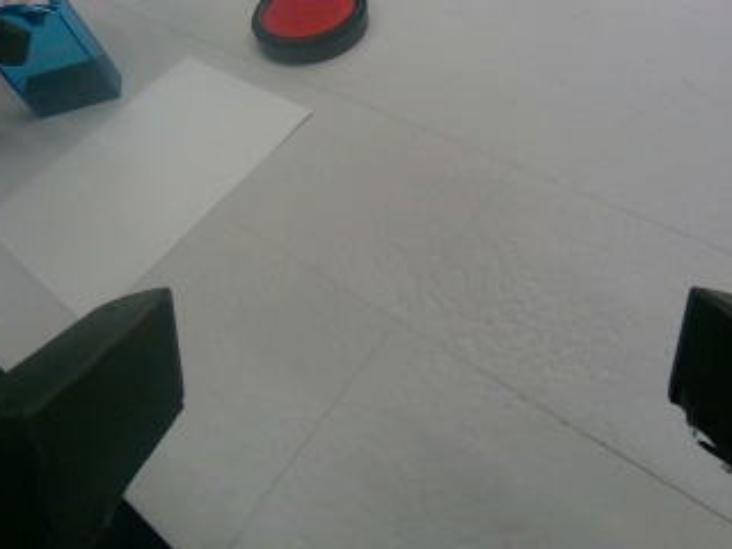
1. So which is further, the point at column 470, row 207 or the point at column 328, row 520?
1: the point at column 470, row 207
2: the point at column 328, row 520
1
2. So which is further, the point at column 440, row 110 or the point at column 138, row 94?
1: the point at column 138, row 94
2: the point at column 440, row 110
1
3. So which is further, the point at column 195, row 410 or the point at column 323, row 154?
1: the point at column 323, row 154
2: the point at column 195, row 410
1
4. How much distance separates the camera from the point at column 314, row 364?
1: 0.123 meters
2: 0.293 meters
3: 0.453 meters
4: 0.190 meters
4
